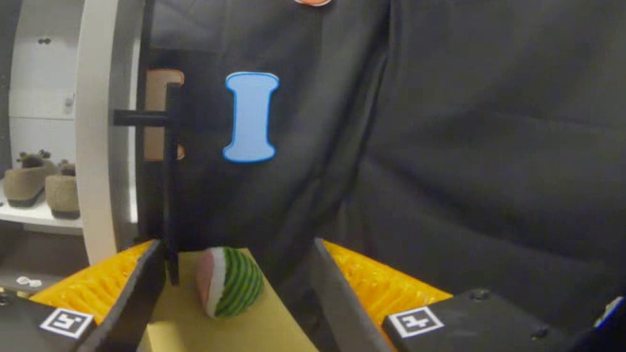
Estimate the depth separation of the surface at (211, 260) relative to the cabinet shelf @ (12, 212). (Unit: cm)
Answer: Estimated 37.3 centimeters.
How far off is the surface at (399, 41) from whoever took this picture, in cm?
Answer: Close to 80.4 centimeters.
camera to the surface at (435, 74) longer than camera to the surface at (368, 71)? True or false?
Answer: false
Could you estimate how far the surface at (272, 146) is from the camera, in cm?
Answer: Close to 88.0 centimeters.
what is distance between the surface at (368, 71) and the cabinet shelf @ (12, 212)
(Unit: cm)
Answer: Estimated: 94.3 centimeters.
